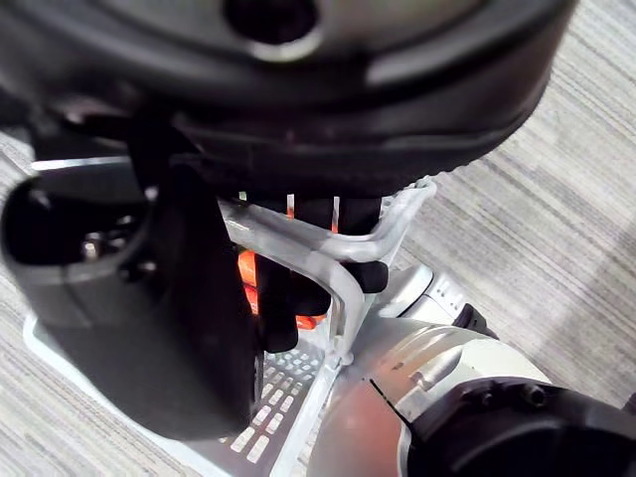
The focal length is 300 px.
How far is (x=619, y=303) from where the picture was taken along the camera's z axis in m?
0.568

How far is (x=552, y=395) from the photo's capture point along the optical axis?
0.121 meters

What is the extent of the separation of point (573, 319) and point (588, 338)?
50 millimetres

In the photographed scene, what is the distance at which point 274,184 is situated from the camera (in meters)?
0.069

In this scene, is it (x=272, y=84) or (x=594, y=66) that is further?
(x=594, y=66)

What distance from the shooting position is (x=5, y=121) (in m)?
0.044

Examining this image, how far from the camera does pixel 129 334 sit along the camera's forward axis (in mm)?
50

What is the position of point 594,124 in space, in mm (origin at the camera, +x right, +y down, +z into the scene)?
(503, -218, 546)

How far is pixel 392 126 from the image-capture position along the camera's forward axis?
0.050 metres

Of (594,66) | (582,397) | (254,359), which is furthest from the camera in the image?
(594,66)

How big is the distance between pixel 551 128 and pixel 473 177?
167 mm

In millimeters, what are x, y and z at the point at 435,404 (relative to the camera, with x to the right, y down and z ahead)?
(50, 71, 132)

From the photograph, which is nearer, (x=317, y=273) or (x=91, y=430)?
(x=317, y=273)

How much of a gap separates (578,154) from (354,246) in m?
0.667

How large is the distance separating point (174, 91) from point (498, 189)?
621mm

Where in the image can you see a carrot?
[245, 273]

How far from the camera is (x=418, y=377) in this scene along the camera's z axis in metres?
0.146

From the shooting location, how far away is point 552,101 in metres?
0.544
